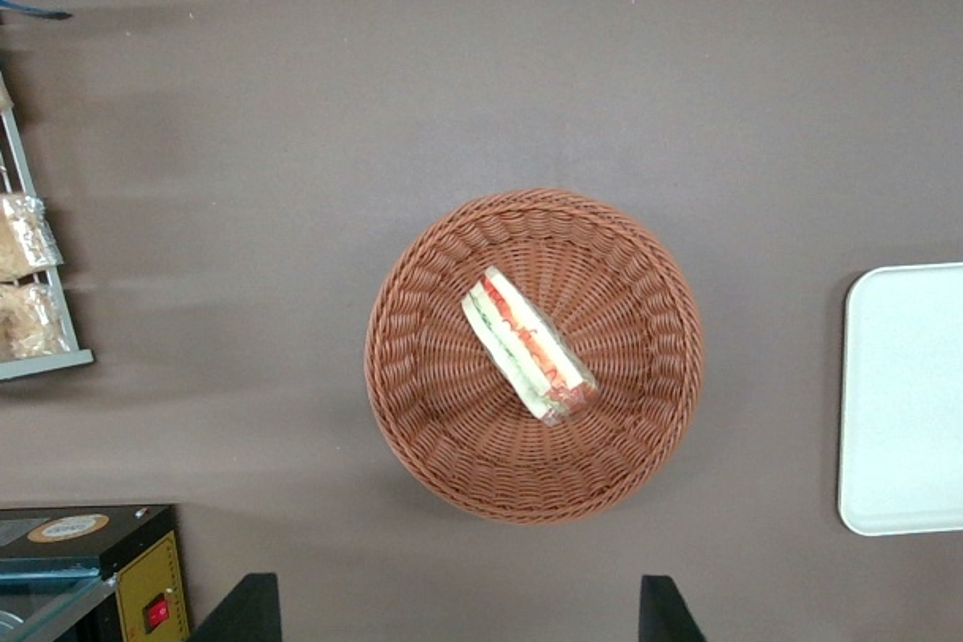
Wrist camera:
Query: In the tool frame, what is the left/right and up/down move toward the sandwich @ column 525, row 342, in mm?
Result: Right by 26mm and up by 34mm.
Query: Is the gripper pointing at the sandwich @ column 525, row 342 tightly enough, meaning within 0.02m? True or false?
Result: False.
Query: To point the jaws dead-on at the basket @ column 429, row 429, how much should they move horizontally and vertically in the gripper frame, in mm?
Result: Left by 62mm and down by 55mm.
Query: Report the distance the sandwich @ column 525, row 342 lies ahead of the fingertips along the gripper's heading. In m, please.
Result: 0.334m.
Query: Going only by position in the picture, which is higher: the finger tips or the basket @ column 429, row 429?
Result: The basket @ column 429, row 429.
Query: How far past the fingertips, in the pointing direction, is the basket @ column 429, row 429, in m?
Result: 0.412m.
